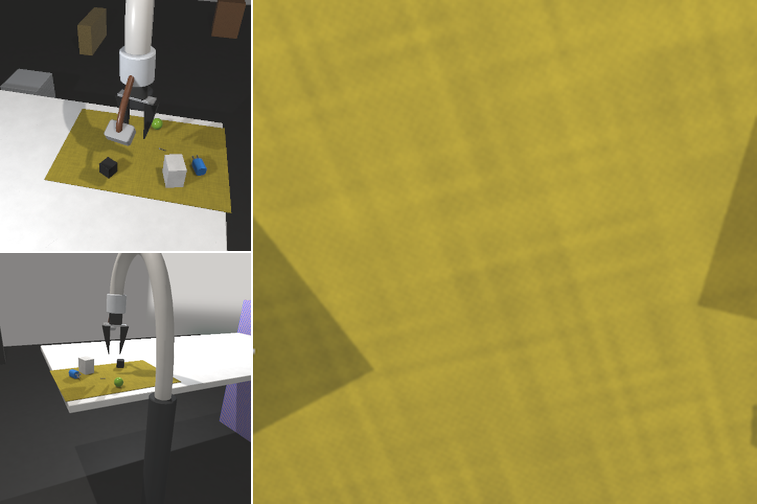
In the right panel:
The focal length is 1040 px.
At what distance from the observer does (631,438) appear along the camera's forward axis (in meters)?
0.193

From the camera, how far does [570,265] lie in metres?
0.180

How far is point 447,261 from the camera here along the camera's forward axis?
0.183 m

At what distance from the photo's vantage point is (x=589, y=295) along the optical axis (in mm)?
182

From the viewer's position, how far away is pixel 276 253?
0.615 ft
